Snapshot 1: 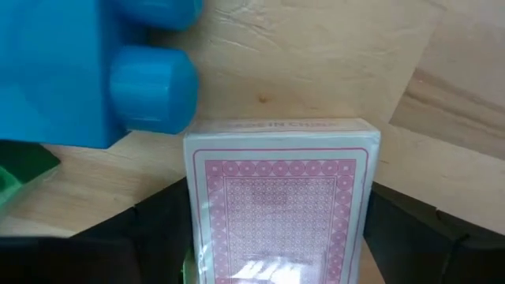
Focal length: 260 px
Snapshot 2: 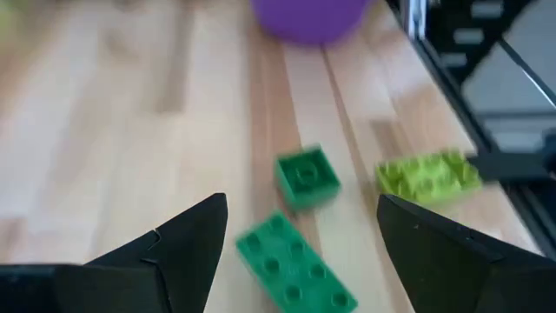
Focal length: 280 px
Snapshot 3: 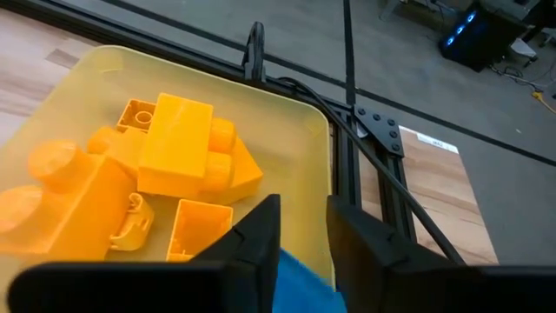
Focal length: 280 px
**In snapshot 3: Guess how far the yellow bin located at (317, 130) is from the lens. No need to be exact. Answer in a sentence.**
The yellow bin located at (317, 130) sits 247 millimeters from the camera.

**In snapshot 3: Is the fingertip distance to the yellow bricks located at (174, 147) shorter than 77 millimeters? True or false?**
false

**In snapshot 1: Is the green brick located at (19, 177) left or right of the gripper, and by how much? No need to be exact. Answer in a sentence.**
Relative to the jaws, the side-to-side position of the green brick located at (19, 177) is 91 millimeters left.

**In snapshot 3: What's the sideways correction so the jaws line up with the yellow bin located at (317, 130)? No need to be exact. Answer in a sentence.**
Centering the tool tip on the yellow bin located at (317, 130) calls for a sideways translation of 24 millimeters right.

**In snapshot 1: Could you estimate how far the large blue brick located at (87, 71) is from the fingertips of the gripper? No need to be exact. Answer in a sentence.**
The separation between the fingertips and the large blue brick located at (87, 71) measures 78 millimeters.

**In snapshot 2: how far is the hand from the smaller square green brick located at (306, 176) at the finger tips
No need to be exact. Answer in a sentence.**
From the fingertips, the distance to the smaller square green brick located at (306, 176) comes to 70 millimeters.

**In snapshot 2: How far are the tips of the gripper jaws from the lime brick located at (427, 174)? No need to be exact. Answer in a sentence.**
The lime brick located at (427, 174) is located 115 millimeters from the end effector's fingertips.

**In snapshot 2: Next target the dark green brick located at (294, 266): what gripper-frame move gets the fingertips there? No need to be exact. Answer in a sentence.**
Reaching the dark green brick located at (294, 266) means the fingers travel 3 millimeters left, 45 millimeters down and 19 millimeters forward.

